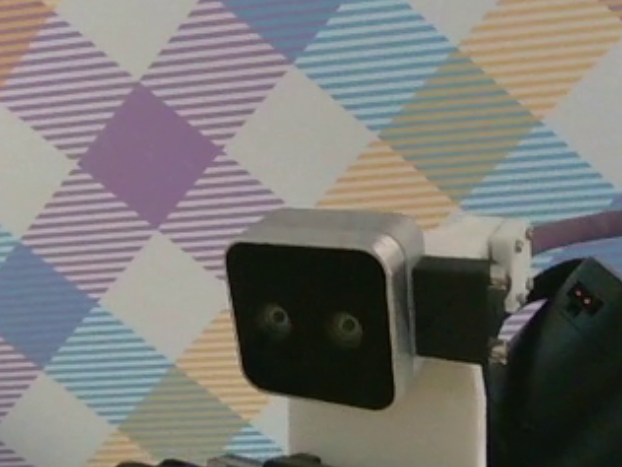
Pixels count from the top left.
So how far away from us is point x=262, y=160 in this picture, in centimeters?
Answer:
It's about 64.0 cm away.
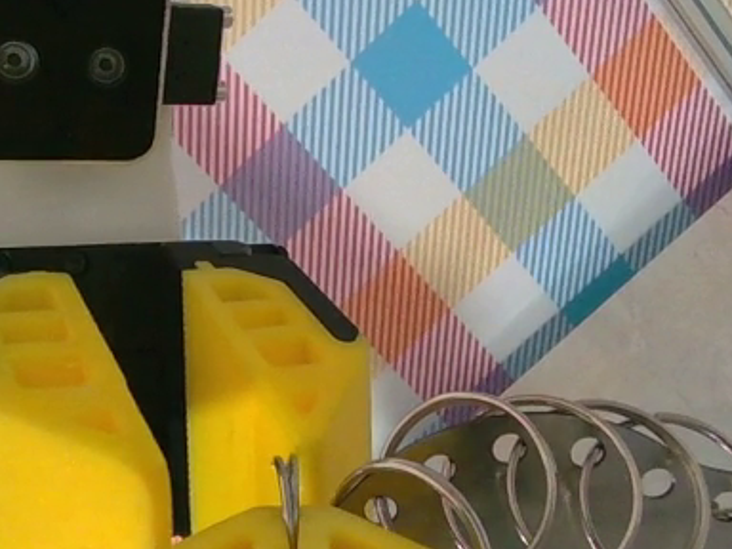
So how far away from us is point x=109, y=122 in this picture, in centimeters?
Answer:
It's about 15.9 cm away.
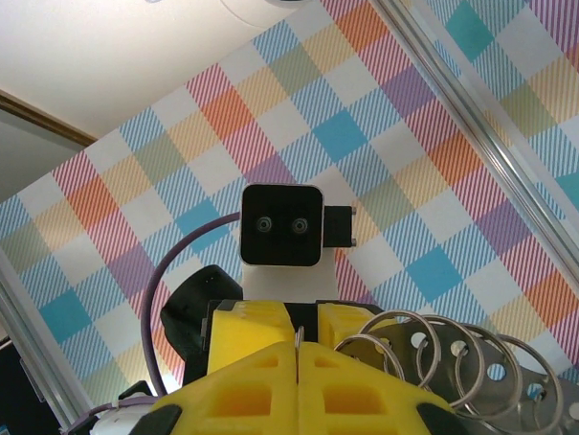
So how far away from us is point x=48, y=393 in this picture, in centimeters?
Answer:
It's about 75.3 cm away.
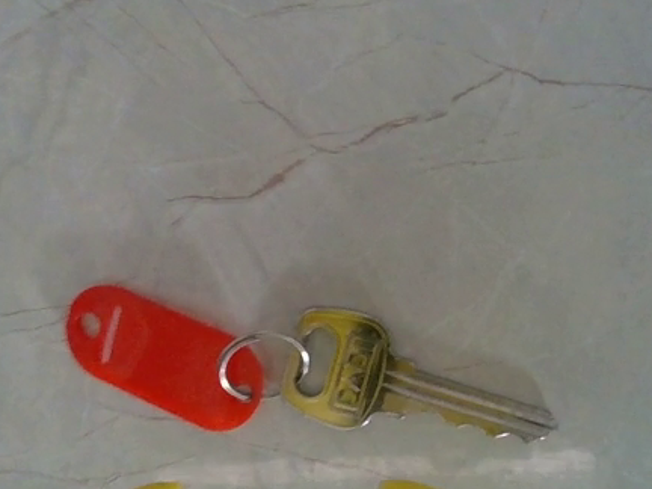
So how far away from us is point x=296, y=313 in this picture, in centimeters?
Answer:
It's about 12.2 cm away.
